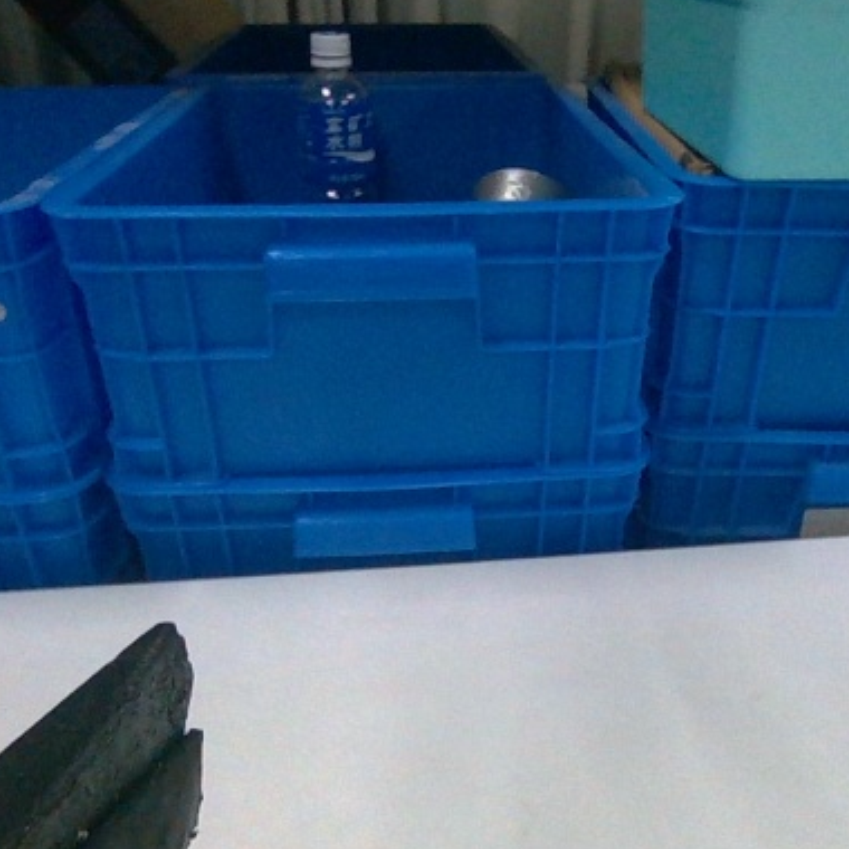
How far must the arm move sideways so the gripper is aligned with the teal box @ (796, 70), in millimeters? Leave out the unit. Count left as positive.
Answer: -146
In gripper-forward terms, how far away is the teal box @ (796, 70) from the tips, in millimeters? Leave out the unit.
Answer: 415
